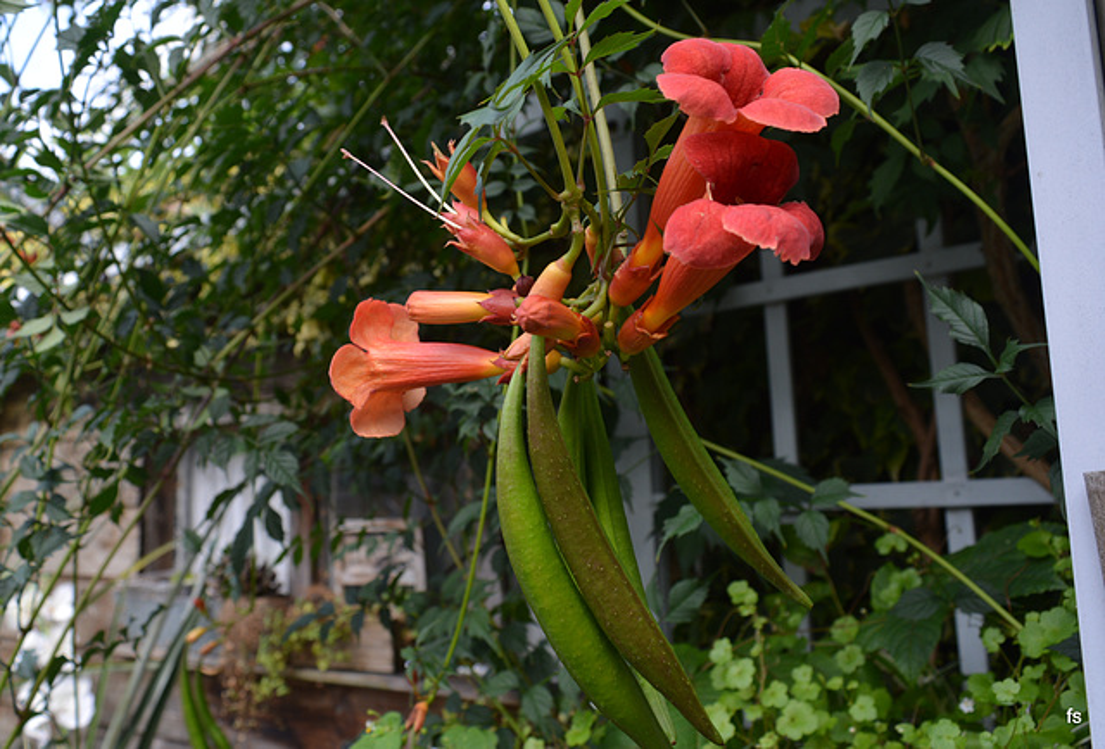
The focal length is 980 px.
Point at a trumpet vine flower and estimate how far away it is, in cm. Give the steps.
Location: (717, 109)
Edges: (610, 295), (762, 61)
Size in pixels = √((762 − 610)² + (295 − 61)²) = 279 px
True size ≈ 7.8 cm
Distance = focal length × true size / size in pixels = 980 × 7.8 / 279 = 27.4 cm
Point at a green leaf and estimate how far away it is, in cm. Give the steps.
Location: (957, 378)
Edges: (914, 385), (993, 373)
Size in pixels = √((993 − 914)² + (385 − 373)²) = 80 px
True size ≈ 3.6 cm
Distance = focal length × true size / size in pixels = 980 × 3.6 / 80 = 44.1 cm
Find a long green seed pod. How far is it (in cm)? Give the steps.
Location: (599, 554)
Edges: (530, 344), (713, 741)
Size in pixels = √((713 − 530)² + (741 − 344)²) = 437 px
True size ≈ 11.1 cm
Distance = focal length × true size / size in pixels = 980 × 11.1 / 437 = 24.9 cm
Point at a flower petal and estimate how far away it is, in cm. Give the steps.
Location: (743, 166)
Edges: (684, 151), (796, 180)
Size in pixels = √((796 − 684)² + (180 − 151)²) = 116 px
True size ≈ 3.2 cm
Distance = focal length × true size / size in pixels = 980 × 3.2 / 116 = 27.0 cm
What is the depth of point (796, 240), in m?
0.245
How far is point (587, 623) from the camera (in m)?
0.254
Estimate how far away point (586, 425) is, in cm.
29.2
